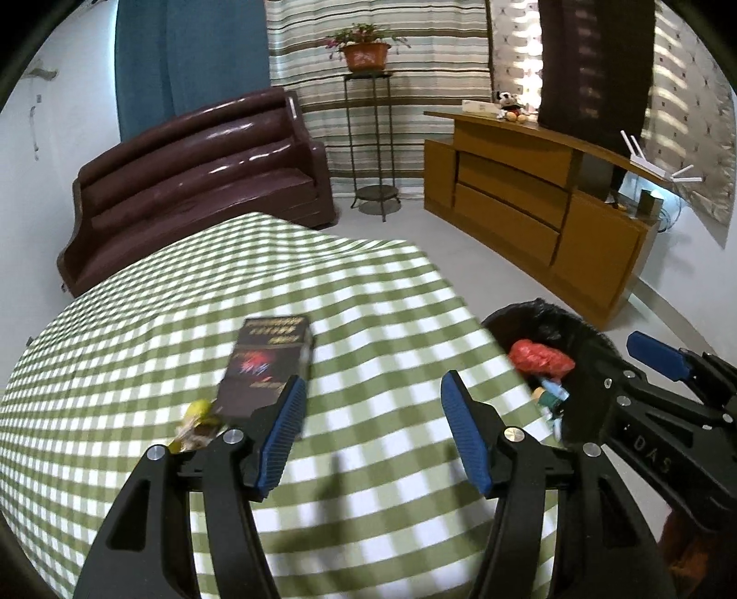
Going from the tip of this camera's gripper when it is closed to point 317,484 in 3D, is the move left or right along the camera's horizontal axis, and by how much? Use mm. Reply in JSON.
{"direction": "left", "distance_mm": 31}

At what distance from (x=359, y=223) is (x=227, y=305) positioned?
153.1 cm

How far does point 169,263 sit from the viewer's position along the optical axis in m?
0.377

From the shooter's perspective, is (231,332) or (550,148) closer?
(231,332)

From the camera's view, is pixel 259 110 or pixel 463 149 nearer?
pixel 463 149

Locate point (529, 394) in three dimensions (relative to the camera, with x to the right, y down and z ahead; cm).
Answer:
(10.7, 5.7, 16.6)

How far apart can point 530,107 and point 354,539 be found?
1.901 m

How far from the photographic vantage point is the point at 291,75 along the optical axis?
147.7 cm

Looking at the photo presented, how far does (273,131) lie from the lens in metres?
1.595

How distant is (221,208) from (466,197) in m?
1.301

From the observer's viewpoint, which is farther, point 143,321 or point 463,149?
point 463,149

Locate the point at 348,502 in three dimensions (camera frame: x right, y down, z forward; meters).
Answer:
(-0.013, 0.103, 0.126)

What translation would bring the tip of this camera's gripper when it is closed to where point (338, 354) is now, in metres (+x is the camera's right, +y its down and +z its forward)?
(-0.024, -0.002, 0.074)

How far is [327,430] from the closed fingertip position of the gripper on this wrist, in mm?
56

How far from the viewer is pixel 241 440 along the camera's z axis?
0.070m

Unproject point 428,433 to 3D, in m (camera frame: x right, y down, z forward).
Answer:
(0.033, 0.072, 0.152)

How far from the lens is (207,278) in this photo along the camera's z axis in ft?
1.057

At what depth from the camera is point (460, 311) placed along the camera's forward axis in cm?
22.9

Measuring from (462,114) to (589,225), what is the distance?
0.754 m

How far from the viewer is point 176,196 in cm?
139.8

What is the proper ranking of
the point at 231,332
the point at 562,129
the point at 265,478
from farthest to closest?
1. the point at 562,129
2. the point at 231,332
3. the point at 265,478

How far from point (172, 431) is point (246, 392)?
79mm

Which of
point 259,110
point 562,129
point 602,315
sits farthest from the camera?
point 259,110

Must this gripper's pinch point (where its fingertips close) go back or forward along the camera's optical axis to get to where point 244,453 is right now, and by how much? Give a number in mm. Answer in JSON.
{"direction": "back", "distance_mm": 62}

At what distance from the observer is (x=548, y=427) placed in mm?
144

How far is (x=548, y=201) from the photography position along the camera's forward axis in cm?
91.9

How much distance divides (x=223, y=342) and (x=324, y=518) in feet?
0.549
